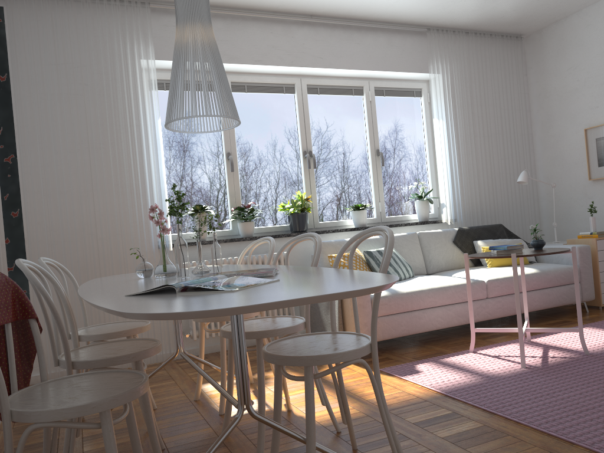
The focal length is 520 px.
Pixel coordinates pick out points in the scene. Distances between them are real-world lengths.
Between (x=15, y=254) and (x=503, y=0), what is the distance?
15.4 ft

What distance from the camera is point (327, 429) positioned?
243cm

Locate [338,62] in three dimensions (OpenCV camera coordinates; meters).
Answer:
(0.34, -1.64, 4.95)

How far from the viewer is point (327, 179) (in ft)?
16.9

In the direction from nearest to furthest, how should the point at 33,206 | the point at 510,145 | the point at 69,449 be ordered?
the point at 69,449
the point at 33,206
the point at 510,145

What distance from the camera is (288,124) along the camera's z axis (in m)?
5.01

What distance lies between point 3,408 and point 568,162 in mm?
5627

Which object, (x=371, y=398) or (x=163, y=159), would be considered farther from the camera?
(x=163, y=159)

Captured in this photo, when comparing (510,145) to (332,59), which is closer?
(332,59)

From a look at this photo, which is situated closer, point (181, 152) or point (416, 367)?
point (416, 367)

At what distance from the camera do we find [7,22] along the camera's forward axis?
3.80 m

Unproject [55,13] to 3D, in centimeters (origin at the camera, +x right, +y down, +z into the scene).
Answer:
(-185, -167, 392)

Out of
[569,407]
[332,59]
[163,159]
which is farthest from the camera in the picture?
[332,59]

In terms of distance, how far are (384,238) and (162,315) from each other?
3.29ft

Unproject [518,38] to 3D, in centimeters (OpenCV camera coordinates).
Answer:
(239, -218, 577)

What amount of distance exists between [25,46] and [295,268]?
2.97m

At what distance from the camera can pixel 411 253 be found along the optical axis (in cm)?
473

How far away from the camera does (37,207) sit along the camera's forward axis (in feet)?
12.5

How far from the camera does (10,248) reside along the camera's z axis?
3.83m

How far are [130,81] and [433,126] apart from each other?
3.15 m

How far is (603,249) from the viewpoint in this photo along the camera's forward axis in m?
4.71

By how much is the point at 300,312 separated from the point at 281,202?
3.61 ft

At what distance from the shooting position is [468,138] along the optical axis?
5462 mm
